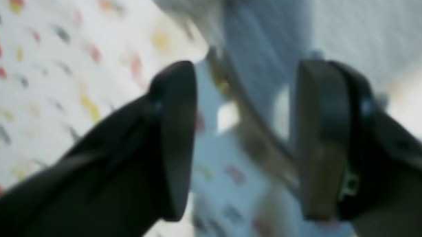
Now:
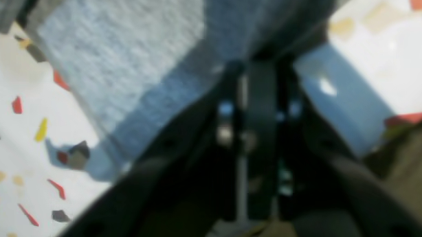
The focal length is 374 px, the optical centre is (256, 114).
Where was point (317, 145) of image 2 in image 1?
on the gripper
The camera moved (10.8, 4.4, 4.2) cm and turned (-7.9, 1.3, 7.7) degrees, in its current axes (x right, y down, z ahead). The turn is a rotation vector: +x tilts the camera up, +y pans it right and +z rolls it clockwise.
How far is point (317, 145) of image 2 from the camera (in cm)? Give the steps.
Same point in image 1: it moves with the camera, so can't triangulate
Estimated depth ≈ 8.6 cm
